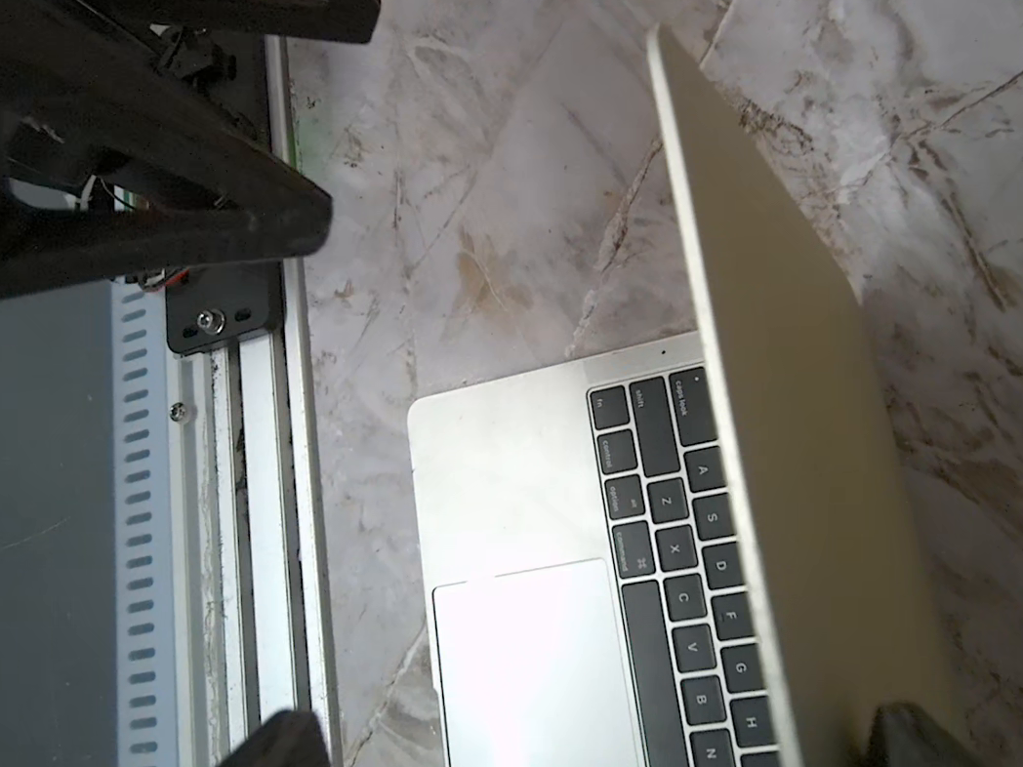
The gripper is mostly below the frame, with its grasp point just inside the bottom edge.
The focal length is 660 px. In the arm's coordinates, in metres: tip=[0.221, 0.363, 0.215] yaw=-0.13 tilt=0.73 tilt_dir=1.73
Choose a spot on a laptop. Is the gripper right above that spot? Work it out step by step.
Laptop: pixel (685, 616)
Where the gripper would land: (716, 604)
Gap right in the picture ~ -0.013 m
Gap up in the picture ~ -0.005 m
Picture right, in the arm's axes = (cos(yaw), sin(yaw)) = (cos(-0.13), sin(-0.13)) = (0.992, -0.130)
Picture up, in the arm's axes = (-sin(yaw), cos(yaw)) = (0.130, 0.992)
Move = gap right * picture right + gap up * picture up = -0.013 * (0.992, -0.130) + (-0.005) * (0.130, 0.992) = (-0.014, -0.003) m
Target = tip + move = (0.221, 0.363) + (-0.014, -0.003) = (0.207, 0.360) m
Length of the move = sqrt((-0.014)**2 + (-0.003)**2) = 0.014 m
Lined up (within 0.02 m)? 0.014 < 0.02, so yes
